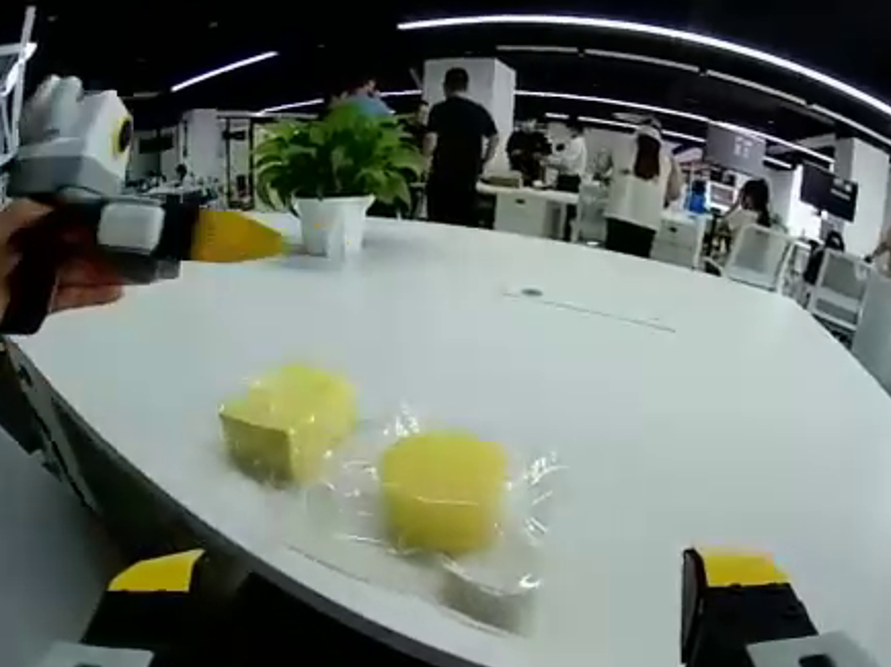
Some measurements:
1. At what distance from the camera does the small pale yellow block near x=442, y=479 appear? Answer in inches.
9.9
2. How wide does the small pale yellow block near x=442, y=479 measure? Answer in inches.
2.7
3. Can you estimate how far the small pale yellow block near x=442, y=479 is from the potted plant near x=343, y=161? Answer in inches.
27.8
